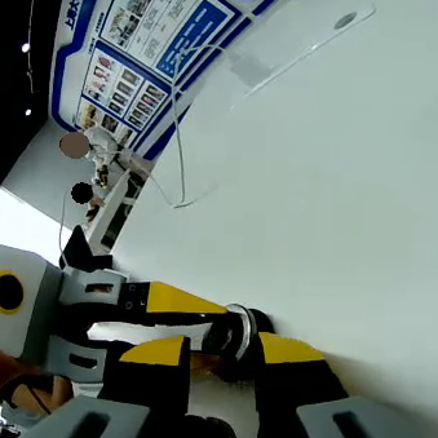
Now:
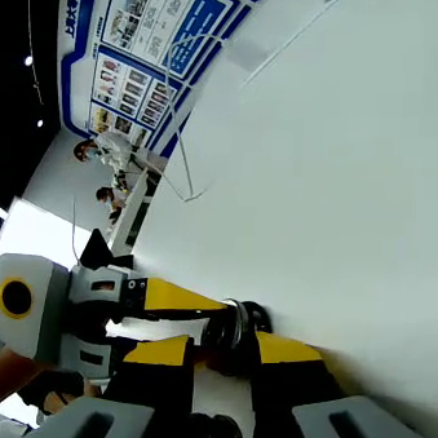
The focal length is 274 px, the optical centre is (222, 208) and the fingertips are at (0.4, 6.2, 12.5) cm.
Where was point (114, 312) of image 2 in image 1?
[109, 312]
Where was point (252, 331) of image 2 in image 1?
[255, 336]
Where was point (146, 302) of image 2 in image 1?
[148, 305]
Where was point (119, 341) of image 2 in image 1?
[113, 344]
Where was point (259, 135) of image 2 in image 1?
[260, 150]
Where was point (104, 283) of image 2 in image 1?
[99, 286]
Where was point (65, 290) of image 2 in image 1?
[56, 290]
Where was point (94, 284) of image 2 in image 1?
[89, 287]
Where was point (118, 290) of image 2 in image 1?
[116, 292]
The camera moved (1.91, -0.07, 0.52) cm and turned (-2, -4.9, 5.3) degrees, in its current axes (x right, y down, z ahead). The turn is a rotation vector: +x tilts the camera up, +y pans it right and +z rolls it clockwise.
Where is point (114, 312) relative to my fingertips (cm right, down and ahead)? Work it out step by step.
Same point in image 1: (109, 312)
Lens distortion: significant, but it mostly cancels in the depth
With the camera's turn undone = (109, 312) rotated by (2, 4.9, -5.3) degrees = (146, 307)
Parallax in x = 146 - 114 = 32 px
Pixels from centre = 146 - 222 = -76 px
Depth = (focal length × move right - pixels from centre × move ahead) / parallax = (274 × 1.91 - (-76) × 0.52) / 32 = (523.34 - (-39.52)) / 32 = 562.86 / 32 = 17.6 cm
Right of the camera ≈ -7.8 cm
Down from the camera ≈ 7.5 cm
Offset = (right, down, depth) - fingertips = (-7.8, 7.5, 17.6) - (0.4, 6.2, 12.5) = (-8.2, 1.3, 5.1) cm
Is that point where the fingertips would close? no
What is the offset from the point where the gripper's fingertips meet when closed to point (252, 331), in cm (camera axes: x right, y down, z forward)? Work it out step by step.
Same point in image 1: (255, 336)
Lens distortion: significant, but it mostly cancels in the depth
With the camera's turn undone = (255, 336) rotated by (2, 4.9, -5.3) degrees = (290, 322)
Parallax in x = 290 - 252 = 38 px
Pixels from centre = 290 - 222 = 68 px
Depth = (focal length × move right - pixels from centre × move ahead) / parallax = (274 × 1.91 - 68 × 0.52) / 38 = (523.34 - 35.36) / 38 = 487.98 / 38 = 12.8 cm
Right of the camera ≈ 1.5 cm
Down from the camera ≈ 6.2 cm
Offset = (right, down, depth) - fingertips = (1.5, 6.2, 12.8) - (0.4, 6.2, 12.5) = (1.1, 0.0, 0.3) cm
Is that point where the fingertips would close? yes
